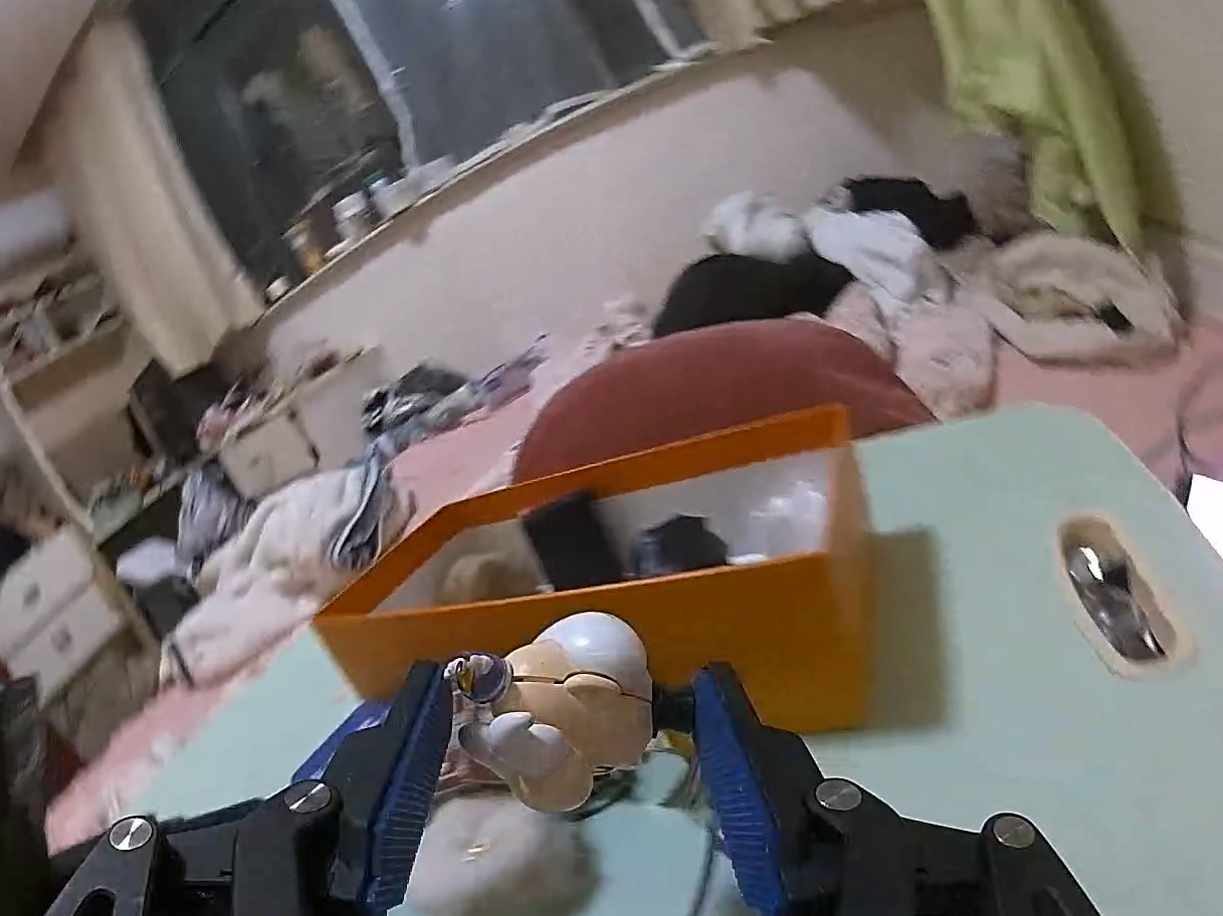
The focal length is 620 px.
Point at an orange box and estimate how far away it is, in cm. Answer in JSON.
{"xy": [790, 620], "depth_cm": 16.4}
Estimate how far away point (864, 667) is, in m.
0.172
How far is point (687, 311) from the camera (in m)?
1.091
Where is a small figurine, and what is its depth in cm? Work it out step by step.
Location: (567, 706)
Opposite edges: (466, 752), (651, 682)
Span in the image = sqrt((651 - 466)**2 + (752 - 682)**2) = 198 px
Real span ~ 3.9 cm
Distance = focal length * real span / span in the image = 620 * 3.9 / 198 = 12.2 cm
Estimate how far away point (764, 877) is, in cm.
6.5
